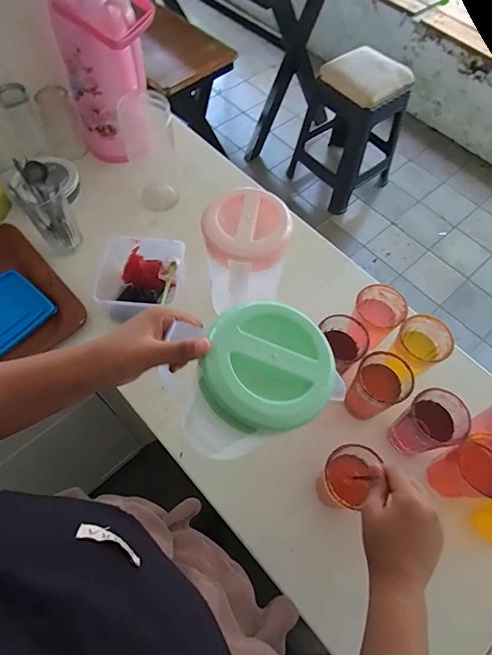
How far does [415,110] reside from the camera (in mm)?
2124

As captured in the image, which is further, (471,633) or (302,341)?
(471,633)

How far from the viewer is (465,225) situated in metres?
1.823

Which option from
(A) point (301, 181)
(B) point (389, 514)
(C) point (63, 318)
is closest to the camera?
(B) point (389, 514)

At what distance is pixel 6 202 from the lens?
34.12 inches

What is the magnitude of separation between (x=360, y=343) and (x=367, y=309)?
7.1 cm

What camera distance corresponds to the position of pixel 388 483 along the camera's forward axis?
1.470ft

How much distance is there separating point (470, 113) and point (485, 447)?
197.6 cm

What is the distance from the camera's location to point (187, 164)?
87.8 centimetres

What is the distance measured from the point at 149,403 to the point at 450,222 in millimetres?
1686

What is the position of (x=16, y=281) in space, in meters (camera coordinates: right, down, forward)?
(-0.428, -0.086, 0.764)

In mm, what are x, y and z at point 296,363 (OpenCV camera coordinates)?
(46, 34, 378)

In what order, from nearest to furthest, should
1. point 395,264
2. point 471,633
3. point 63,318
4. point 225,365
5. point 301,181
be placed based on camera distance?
point 225,365, point 471,633, point 63,318, point 395,264, point 301,181

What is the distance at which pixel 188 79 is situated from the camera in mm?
1476

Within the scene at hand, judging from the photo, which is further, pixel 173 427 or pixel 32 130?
pixel 32 130

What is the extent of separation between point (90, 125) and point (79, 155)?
0.107 metres

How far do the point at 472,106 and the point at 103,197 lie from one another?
1.896 metres

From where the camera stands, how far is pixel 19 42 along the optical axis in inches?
29.94

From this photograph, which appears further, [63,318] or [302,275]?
[302,275]

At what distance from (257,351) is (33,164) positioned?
1.848 ft

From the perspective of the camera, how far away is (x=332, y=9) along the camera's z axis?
203.7 centimetres

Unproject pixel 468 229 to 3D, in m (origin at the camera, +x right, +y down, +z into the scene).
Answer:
(0.978, -0.430, 1.809)

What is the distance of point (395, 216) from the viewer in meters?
1.871
